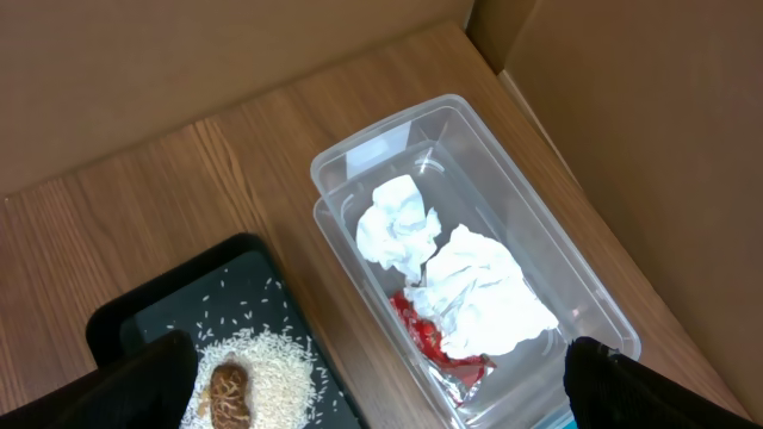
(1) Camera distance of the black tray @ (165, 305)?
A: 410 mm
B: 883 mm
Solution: A
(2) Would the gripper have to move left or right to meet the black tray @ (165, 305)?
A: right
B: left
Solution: B
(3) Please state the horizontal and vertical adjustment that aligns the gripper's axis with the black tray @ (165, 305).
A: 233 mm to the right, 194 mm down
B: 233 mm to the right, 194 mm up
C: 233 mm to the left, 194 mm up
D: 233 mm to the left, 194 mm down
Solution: D
